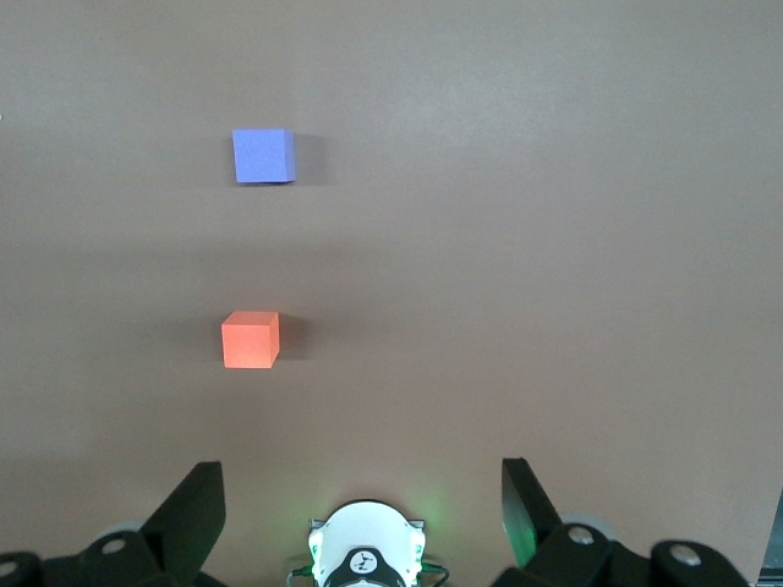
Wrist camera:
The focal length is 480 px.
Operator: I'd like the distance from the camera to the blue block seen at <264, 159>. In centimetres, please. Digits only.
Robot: 55.7
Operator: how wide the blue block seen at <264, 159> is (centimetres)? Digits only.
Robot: 6.8
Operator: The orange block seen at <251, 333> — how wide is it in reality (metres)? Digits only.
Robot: 0.070
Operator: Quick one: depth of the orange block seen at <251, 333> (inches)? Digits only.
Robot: 24.3
